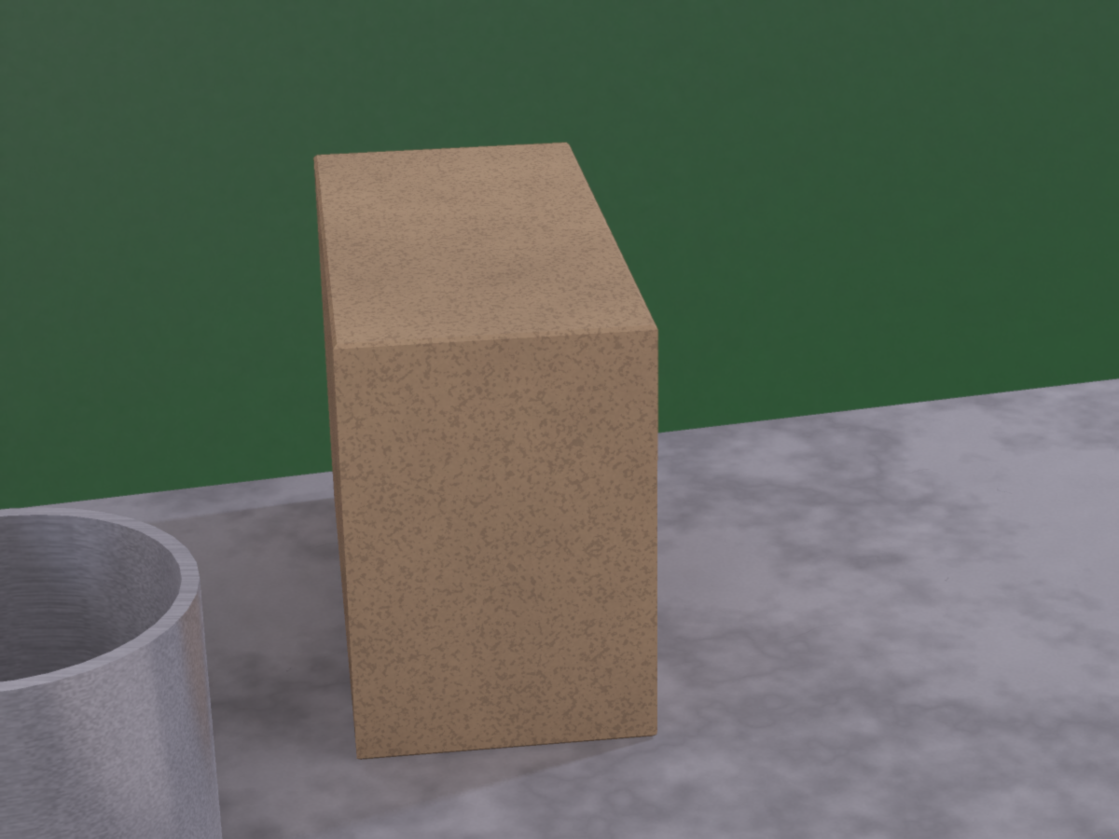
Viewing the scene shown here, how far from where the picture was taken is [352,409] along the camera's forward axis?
44.2 cm

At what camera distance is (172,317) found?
2618 millimetres

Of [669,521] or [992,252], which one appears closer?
[669,521]

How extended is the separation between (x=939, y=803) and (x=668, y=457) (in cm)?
18.0

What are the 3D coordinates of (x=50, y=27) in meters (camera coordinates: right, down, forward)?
(-0.899, -0.693, 3.997)

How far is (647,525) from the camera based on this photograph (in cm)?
46.0

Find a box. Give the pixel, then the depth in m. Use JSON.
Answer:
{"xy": [488, 451], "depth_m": 0.449}

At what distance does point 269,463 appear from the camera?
7.311ft

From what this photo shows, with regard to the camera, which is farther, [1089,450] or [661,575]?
[1089,450]

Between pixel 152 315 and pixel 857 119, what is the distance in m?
1.216

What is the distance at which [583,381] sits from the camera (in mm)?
446

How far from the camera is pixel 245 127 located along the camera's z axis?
3.371 m

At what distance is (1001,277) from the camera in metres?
2.702

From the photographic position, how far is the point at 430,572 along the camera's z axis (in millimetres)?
458

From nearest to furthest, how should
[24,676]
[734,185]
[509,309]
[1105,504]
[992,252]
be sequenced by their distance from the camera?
[24,676]
[509,309]
[1105,504]
[992,252]
[734,185]

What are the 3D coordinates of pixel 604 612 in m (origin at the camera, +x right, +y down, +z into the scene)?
(0.009, 0.040, 0.466)

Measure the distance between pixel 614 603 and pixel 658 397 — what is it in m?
1.908

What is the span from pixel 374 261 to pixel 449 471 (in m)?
0.057
